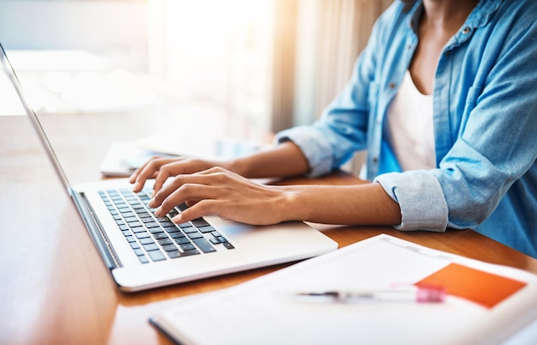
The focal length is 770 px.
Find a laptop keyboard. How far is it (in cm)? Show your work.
Location: (159, 229)
Edges: (99, 193), (232, 248)
Size in pixels = √((232 - 99)² + (248 - 193)²) = 144 px
Actual size ≈ 17.2 cm
Depth = focal length × actual size / size in pixels = 770 × 17.2 / 144 = 92.0 cm
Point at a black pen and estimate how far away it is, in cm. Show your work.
Location: (377, 294)
Edges: (291, 294), (445, 294)
Size in pixels = 445 - 291 = 154 px
Actual size ≈ 15.0 cm
Depth = focal length × actual size / size in pixels = 770 × 15.0 / 154 = 75.0 cm
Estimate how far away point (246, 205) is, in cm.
94.9
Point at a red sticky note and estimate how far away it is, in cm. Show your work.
Location: (473, 284)
Edges: (418, 281), (521, 287)
Size in pixels = √((521 - 418)² + (287 - 281)²) = 103 px
Actual size ≈ 10.3 cm
Depth = focal length × actual size / size in pixels = 770 × 10.3 / 103 = 77.0 cm
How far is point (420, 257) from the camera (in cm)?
83.4
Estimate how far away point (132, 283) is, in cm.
80.0
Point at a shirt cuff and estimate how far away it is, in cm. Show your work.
Location: (417, 199)
Edges: (390, 172), (445, 228)
Size in pixels = √((445 - 390)² + (228 - 172)²) = 78 px
Actual size ≈ 9.9 cm
Depth = focal length × actual size / size in pixels = 770 × 9.9 / 78 = 97.7 cm
